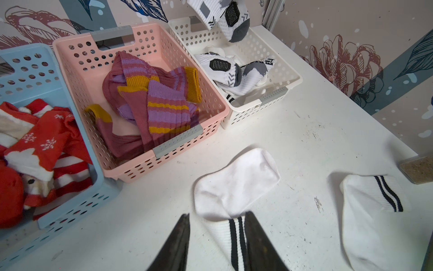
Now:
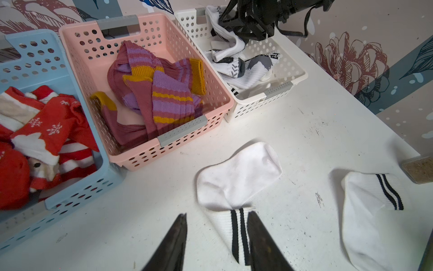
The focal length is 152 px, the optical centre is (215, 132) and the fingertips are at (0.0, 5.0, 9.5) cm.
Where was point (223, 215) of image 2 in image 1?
[221, 225]
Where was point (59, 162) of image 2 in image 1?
[54, 177]
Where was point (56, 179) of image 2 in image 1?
[51, 195]
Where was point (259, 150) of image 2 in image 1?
[257, 157]
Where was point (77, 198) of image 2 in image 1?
[72, 214]
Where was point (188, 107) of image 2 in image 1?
[184, 116]
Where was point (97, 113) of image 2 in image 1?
[91, 126]
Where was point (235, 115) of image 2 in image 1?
[231, 121]
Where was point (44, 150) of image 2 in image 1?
[38, 166]
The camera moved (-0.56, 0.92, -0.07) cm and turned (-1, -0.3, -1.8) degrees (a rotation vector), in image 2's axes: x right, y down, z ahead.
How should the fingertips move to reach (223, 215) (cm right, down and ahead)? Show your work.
Same point in image 1: (221, 225)
Lens distortion: small
Corrected for the turn = (221, 225) rotated by (1, 0.3, 1.8) degrees = (219, 222)
Shift in y = 222 − 215 = 7 px, too small to triangulate
Depth ≈ 24.2 cm
Right of the camera ≈ 1.3 cm
Down from the camera ≈ 12.4 cm
From the fingertips = (right, down, depth) − fingertips = (1.3, 12.4, 24.2) − (0.0, 5.0, 9.5) = (1.3, 7.4, 14.7) cm
Between the fingers? no
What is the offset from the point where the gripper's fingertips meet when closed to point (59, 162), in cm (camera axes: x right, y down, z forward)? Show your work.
Same point in image 1: (54, 177)
Lens distortion: small
Corrected for the turn = (54, 177) rotated by (1, 0.3, 1.8) degrees = (55, 169)
Shift in y = 169 − 162 = 7 px, too small to triangulate
Depth ≈ 22.8 cm
Right of the camera ≈ -23.4 cm
Down from the camera ≈ 4.2 cm
From the fingertips = (right, down, depth) − fingertips = (-23.4, 4.2, 22.8) − (0.0, 5.0, 9.5) = (-23.4, -0.8, 13.3) cm
Between the fingers? no
